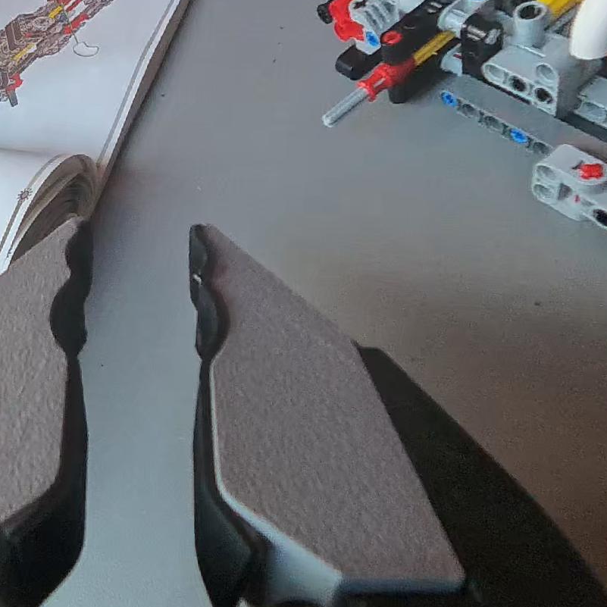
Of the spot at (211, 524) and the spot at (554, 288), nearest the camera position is the spot at (211, 524).
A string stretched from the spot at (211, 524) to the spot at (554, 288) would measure thirteen centimetres.
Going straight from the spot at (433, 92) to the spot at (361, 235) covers six centimetres.
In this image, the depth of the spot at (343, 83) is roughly twenty-two centimetres.
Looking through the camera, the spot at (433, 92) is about twenty-one centimetres away.
